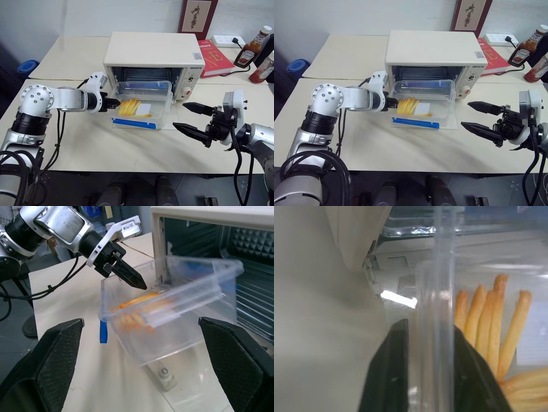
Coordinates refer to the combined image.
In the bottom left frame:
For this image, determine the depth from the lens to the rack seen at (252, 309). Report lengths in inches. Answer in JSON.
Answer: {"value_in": 10.6}
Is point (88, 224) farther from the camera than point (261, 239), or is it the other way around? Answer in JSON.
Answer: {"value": "point (261, 239)"}
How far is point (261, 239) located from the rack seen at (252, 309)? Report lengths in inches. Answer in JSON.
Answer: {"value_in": 7.5}
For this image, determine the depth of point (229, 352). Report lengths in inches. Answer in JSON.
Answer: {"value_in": 2.8}
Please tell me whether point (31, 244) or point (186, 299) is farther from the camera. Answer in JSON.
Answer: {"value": "point (31, 244)"}
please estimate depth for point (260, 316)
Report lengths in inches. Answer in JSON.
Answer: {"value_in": 10.1}
